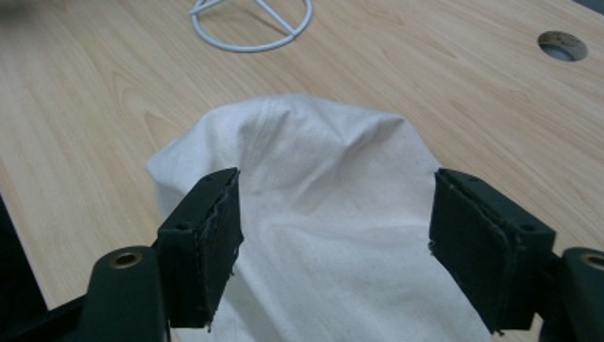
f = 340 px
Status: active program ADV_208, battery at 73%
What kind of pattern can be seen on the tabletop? Light wood grain
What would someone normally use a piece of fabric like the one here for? Wiping or covering things
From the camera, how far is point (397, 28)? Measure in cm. 37.4
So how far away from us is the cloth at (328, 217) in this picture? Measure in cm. 23.7
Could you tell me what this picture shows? A pale cloth lies on a light wooden table between two dark gripper fingers, with part of a white wire ring object behind it and a round hole in the tabletop.
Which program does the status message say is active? ADV_208
